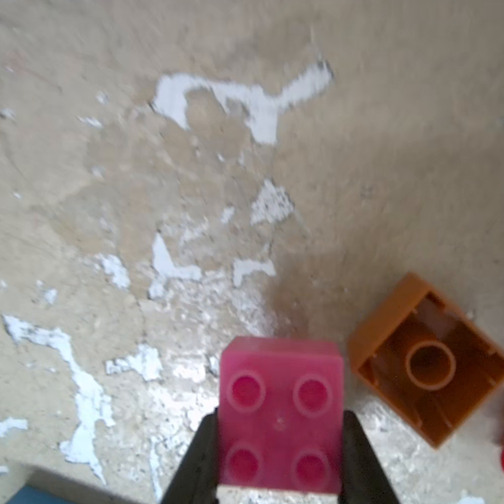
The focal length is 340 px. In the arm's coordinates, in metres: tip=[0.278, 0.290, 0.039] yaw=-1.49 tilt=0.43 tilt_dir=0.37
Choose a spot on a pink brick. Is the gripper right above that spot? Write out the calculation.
Pink brick: pixel (280, 383)
Going straight down, the gripper lands at: (274, 433)
Error right in the image ≈ 0.003 m
Error up in the image ≈ 0.018 m
Image right, in the arm's axes = (cos(yaw), sin(yaw)) = (cos(-1.49), sin(-1.49)) = (0.081, -0.997)
Image up, in the arm's axes = (-sin(yaw), cos(yaw)) = (0.997, 0.081)
Move = error right × image right + error up × image up = 0.003 × (0.081, -0.997) + 0.018 × (0.997, 0.081) = (0.018, -0.002) m
Target = tip + move = (0.278, 0.290) + (0.018, -0.002) = (0.296, 0.288) m
Distance to move = √(0.018² + (-0.002)²) = 0.018 m
Lined up (within 0.02 m)? 0.018 < 0.02, so yes
